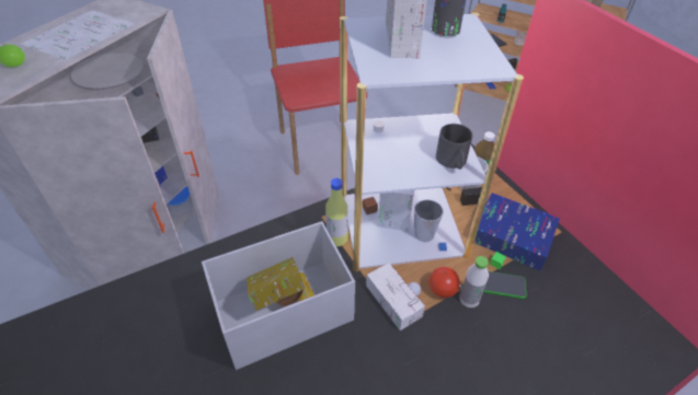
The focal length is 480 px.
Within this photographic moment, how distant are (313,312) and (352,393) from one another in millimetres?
201

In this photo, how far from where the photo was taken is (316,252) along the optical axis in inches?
51.74

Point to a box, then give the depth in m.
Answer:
(516, 231), 1.359 m

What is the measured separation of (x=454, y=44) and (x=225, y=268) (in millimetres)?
751

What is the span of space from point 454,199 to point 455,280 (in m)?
0.363

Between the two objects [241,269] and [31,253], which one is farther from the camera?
[31,253]

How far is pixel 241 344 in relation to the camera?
3.579 ft

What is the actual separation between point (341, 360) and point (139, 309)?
0.527 metres

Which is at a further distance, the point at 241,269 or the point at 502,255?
the point at 502,255

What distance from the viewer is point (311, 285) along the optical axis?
1310 mm

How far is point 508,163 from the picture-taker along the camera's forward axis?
1809mm

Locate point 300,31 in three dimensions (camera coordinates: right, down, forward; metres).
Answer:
(-0.253, -0.882, 2.554)

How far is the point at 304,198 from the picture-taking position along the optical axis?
102.76 inches

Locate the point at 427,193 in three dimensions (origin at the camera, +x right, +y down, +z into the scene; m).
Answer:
(0.254, -0.014, 1.541)

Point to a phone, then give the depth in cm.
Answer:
[505,285], 130.1 cm

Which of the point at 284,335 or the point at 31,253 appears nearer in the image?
the point at 284,335

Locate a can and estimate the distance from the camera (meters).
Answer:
(449, 4), 0.992 meters

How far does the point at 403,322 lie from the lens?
1.197 m

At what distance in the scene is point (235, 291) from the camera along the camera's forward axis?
128.1 cm

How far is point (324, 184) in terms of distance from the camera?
268.5 cm
